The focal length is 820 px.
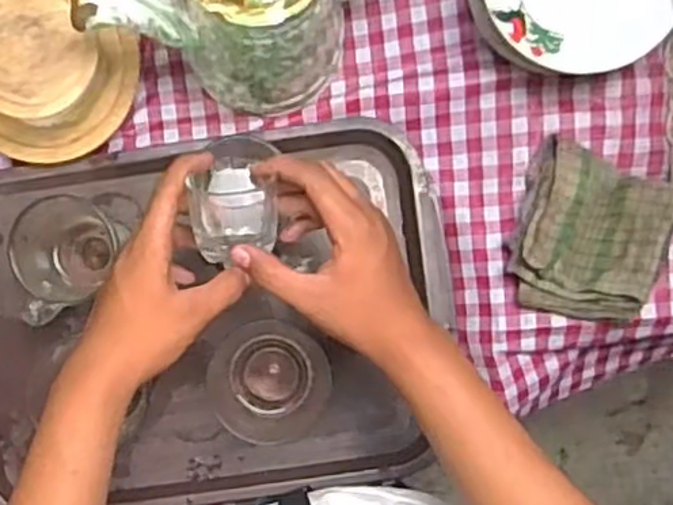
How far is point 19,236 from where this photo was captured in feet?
1.900

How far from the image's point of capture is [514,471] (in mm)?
471

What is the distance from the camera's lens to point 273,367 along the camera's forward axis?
0.710 meters

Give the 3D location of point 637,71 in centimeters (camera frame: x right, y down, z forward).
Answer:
(23.9, -13.9, 71.9)

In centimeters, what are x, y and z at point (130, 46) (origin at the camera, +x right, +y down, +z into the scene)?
(-16.8, -16.1, 68.5)

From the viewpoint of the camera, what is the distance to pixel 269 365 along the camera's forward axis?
2.317 ft

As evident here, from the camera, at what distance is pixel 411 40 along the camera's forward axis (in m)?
0.728

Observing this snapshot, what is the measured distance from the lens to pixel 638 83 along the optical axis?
721 mm

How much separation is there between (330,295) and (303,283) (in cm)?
1.9

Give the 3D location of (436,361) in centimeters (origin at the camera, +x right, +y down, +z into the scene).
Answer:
(6.1, 7.0, 51.2)

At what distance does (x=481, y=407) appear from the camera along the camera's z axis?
497 millimetres

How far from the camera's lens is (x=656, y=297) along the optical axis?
711 millimetres

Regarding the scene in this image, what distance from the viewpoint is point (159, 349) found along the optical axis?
49.0 cm
